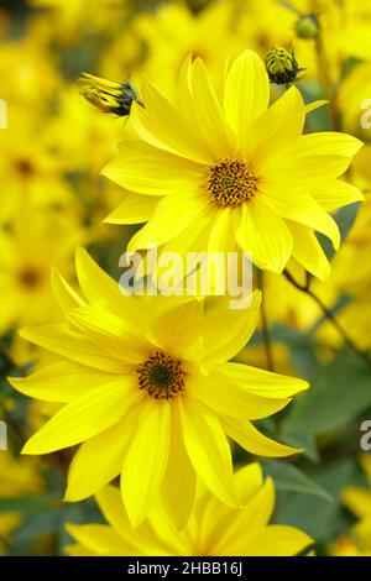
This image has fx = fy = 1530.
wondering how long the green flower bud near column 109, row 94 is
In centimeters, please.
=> 2.1 centimetres
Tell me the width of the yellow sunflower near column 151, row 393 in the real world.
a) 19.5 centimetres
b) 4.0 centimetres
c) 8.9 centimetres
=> c)
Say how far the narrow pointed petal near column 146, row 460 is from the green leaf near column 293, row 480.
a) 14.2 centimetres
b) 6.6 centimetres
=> b)
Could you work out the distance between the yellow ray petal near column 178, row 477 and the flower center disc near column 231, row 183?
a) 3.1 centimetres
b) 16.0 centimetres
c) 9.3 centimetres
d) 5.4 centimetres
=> c)
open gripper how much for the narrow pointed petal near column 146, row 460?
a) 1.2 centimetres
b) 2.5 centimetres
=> a)
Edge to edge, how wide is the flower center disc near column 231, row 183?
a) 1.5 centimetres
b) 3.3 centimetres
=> a)
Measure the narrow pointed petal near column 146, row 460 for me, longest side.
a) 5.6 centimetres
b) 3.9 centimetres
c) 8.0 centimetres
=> b)
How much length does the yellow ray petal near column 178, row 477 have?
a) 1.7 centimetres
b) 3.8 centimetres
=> b)
